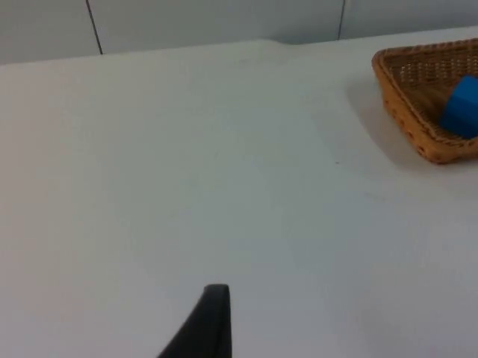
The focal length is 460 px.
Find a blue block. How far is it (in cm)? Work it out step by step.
Pixel: (458, 119)
Endpoints: (458, 83), (458, 135)
Span in the image = 135 - 83 = 52 px
Physical span: about 6.4 cm
Distance = focal length * physical span / span in the image = 460 * 6.4 / 52 = 56.6 cm
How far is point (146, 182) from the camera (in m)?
0.54
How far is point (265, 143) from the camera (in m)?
0.59
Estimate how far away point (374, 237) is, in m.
0.49
